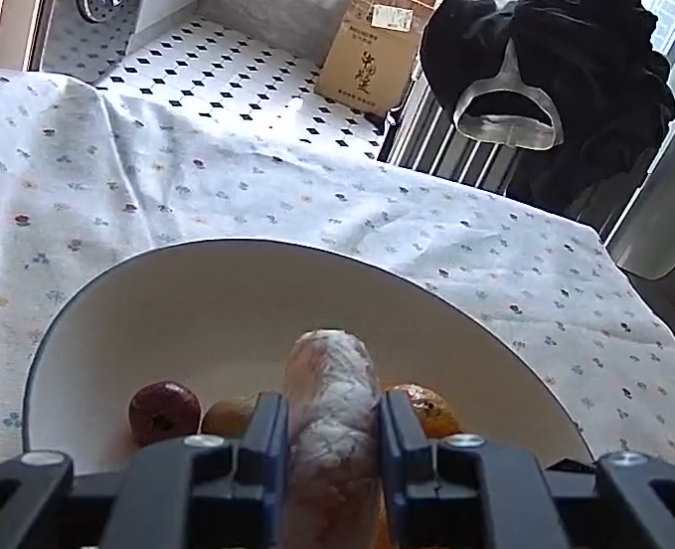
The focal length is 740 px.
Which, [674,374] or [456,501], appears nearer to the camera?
[456,501]

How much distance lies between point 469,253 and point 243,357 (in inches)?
8.29

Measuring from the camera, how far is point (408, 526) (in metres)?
0.10

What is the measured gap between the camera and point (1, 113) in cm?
36.8

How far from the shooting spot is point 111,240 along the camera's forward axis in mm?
333

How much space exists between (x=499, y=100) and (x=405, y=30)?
4.191 feet

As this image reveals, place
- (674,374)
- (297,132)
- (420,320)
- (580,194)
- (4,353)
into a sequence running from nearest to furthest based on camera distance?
(4,353)
(420,320)
(674,374)
(580,194)
(297,132)

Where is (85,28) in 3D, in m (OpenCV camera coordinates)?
(-0.646, -0.624, 1.743)

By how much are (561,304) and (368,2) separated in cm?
213.3

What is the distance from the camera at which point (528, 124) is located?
46.24 inches

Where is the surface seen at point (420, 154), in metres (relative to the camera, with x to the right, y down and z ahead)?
(0.148, -0.214, 1.308)

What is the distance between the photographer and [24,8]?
4.694 ft

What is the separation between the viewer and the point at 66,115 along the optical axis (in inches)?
16.09

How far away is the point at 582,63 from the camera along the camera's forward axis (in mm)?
1114

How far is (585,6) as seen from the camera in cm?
116.2

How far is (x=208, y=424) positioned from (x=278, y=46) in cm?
275.0

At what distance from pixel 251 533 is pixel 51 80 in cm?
40.7

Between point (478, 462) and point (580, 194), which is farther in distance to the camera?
point (580, 194)

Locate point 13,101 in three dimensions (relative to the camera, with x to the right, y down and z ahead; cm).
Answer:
(-18.5, -9.7, 38.6)

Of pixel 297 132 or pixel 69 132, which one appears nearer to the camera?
pixel 69 132

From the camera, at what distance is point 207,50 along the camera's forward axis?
2.52 m

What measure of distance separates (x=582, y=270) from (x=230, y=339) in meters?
0.30

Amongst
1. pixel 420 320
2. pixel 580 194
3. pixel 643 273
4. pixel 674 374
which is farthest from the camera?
pixel 643 273
